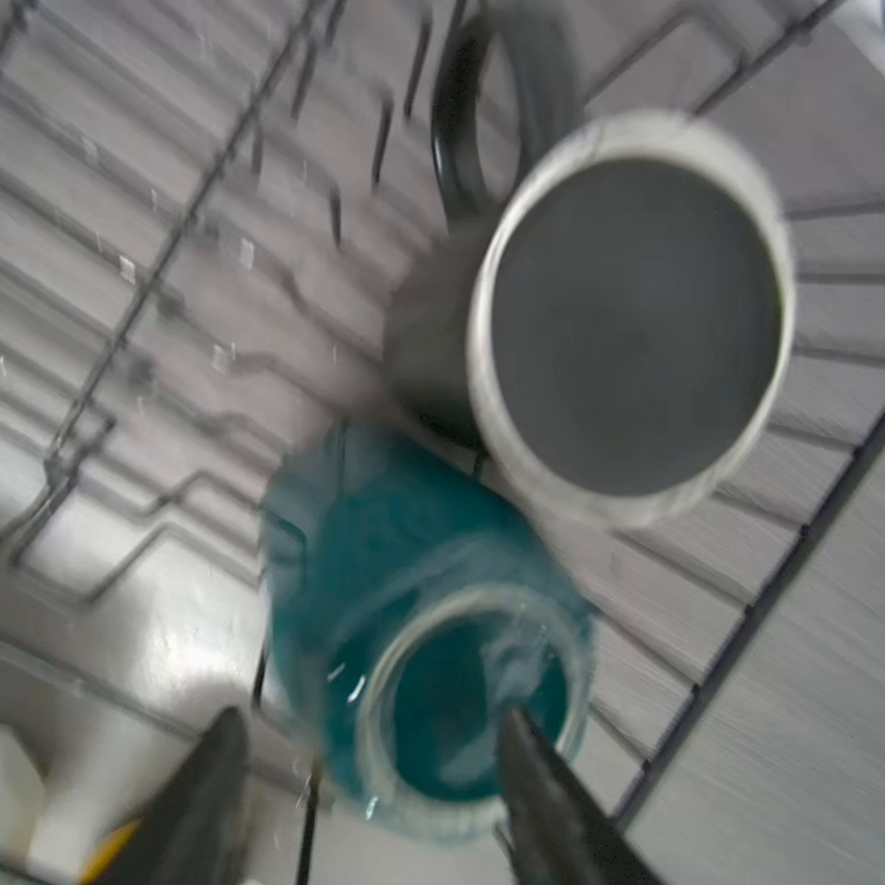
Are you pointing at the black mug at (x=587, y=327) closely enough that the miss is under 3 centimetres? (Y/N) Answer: N
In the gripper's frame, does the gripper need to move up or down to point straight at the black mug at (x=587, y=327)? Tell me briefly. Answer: Move the gripper up.
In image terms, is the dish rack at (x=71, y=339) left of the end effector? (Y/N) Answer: Y
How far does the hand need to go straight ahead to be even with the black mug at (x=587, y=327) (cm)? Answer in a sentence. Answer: The fingertips would come level with the black mug at (x=587, y=327) after a forward move of 4.6 centimetres.
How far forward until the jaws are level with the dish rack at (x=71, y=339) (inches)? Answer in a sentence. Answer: The approach depth from the fingertips to the dish rack at (x=71, y=339) is about 5.3 inches.
